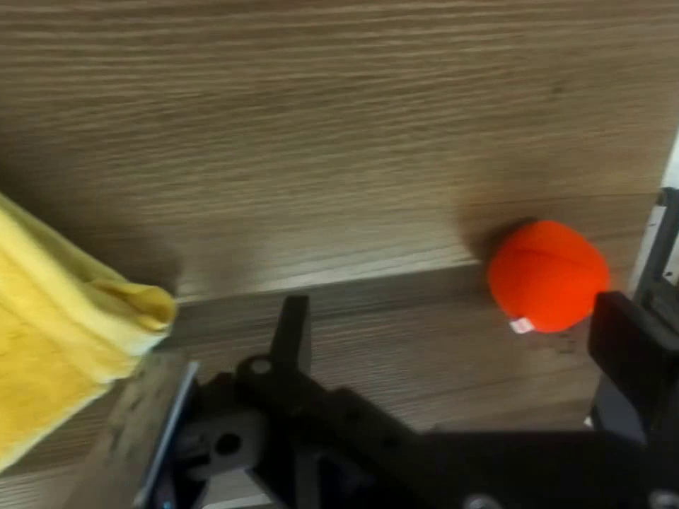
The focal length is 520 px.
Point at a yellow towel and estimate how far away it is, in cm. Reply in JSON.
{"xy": [36, 324], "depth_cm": 22.1}
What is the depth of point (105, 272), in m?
0.22
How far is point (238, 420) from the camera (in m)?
0.10
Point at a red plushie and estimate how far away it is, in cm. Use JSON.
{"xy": [548, 273], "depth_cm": 23.4}
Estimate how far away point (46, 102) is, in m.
0.19
